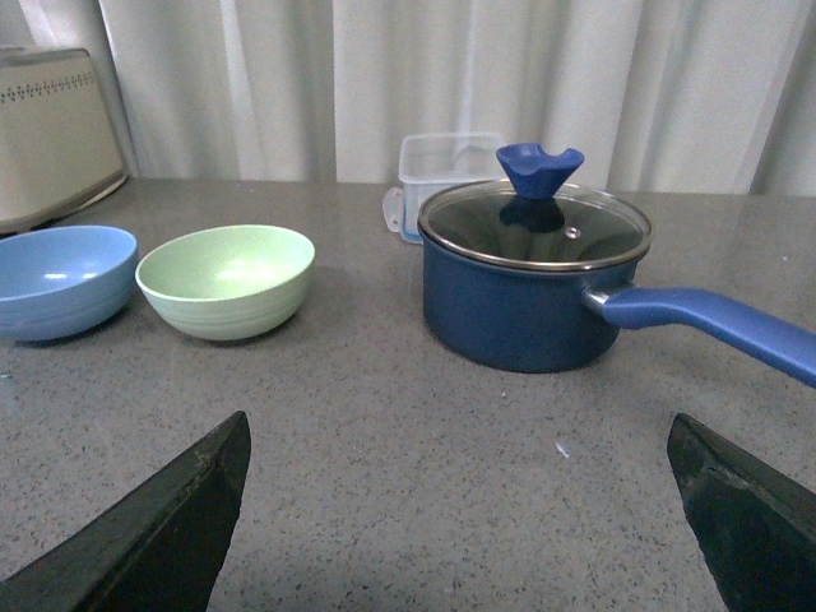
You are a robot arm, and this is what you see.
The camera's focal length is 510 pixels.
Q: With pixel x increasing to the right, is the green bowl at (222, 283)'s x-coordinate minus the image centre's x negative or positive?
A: negative
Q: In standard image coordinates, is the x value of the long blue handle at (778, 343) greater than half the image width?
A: yes
